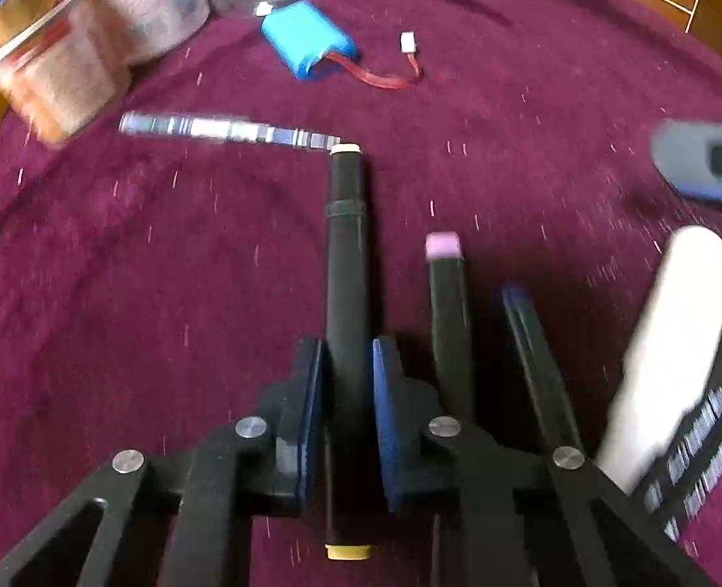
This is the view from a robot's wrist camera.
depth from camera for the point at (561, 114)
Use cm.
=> 17.0 cm.
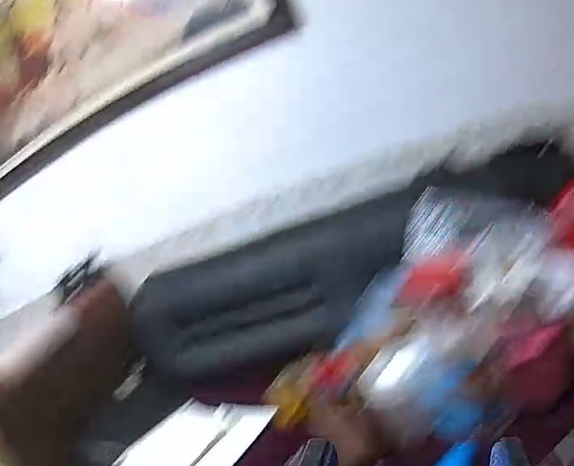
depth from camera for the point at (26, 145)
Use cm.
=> 220.4 cm.
